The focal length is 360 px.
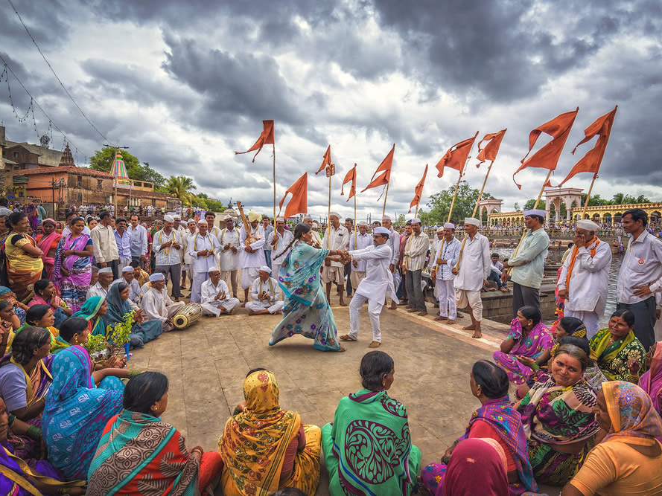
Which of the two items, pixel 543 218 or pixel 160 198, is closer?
pixel 543 218

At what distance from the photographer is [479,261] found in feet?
21.3

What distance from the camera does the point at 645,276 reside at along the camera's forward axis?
4181 mm

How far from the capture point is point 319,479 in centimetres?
259

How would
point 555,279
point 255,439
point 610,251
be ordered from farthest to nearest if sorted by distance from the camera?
point 555,279, point 610,251, point 255,439

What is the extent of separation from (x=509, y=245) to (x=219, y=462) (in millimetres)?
59448

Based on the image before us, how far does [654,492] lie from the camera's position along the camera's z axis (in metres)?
1.74

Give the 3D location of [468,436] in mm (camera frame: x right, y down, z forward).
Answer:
(854, 1173, 2203)

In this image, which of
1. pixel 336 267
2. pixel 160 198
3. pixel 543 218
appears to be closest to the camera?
pixel 543 218

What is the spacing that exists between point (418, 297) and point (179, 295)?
18.3 ft

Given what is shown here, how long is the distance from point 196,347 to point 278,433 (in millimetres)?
3653

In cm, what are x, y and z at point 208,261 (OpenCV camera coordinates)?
(-274, 31, 820)

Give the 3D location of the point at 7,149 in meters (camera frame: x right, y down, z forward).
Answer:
(-42.14, -12.80, 48.31)

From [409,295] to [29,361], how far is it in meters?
6.74

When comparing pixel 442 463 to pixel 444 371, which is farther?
pixel 444 371

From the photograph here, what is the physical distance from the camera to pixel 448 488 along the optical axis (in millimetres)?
1806

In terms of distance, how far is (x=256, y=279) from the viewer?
7.97 metres

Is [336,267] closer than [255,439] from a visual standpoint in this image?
No

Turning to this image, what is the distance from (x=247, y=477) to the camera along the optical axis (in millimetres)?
2155

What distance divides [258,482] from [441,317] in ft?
19.0

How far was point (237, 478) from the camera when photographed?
220 cm

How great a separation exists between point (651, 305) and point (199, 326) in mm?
6657

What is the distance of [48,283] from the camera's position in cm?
482
